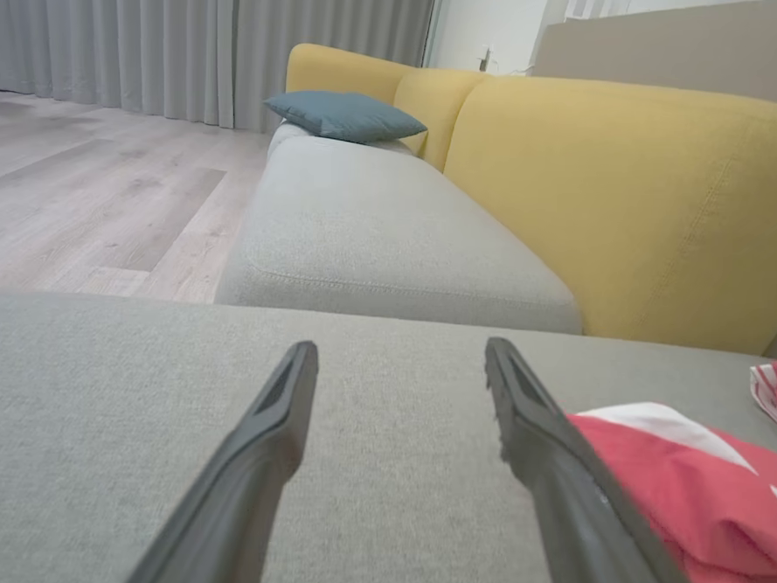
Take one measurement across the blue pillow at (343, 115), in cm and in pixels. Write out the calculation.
Actual span ≈ 65.4 cm
Edge pixels: (265, 102), (426, 129)
Span in pixels = √((426 - 265)² + (129 - 102)²) = 163 px
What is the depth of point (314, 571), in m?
0.194
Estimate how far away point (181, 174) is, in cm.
198.1
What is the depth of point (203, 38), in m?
2.996
